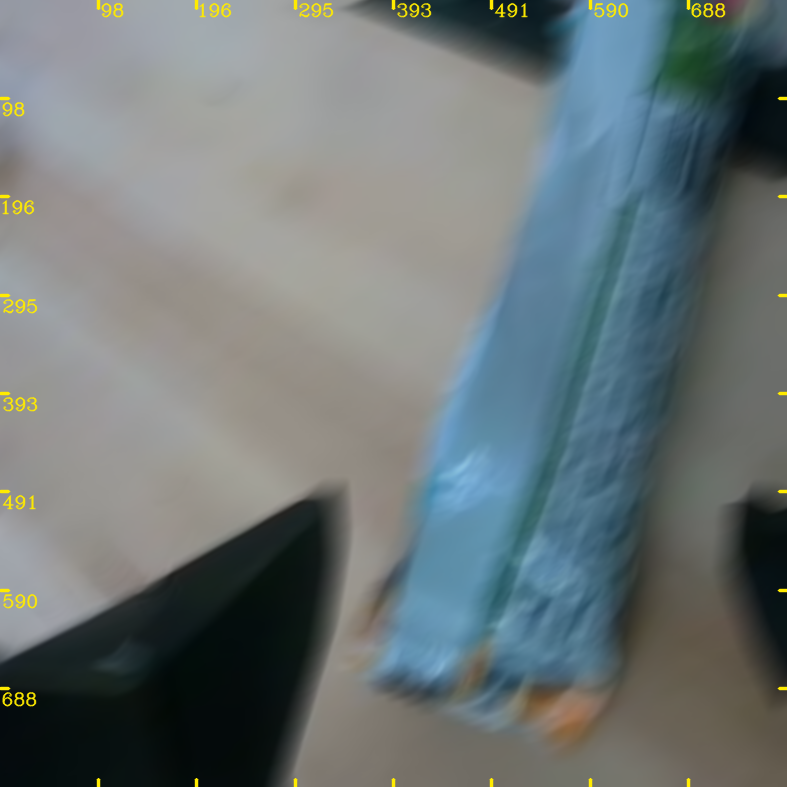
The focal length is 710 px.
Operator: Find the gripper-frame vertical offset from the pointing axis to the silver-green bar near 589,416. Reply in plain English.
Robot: In the gripper's frame, the silver-green bar near 589,416 sits relative to its pointing line, up or down, at 20 mm up.
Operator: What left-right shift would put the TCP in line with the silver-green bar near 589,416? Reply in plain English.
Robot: Lining my fingers up with the silver-green bar near 589,416 takes a sideways move of 6 mm right.
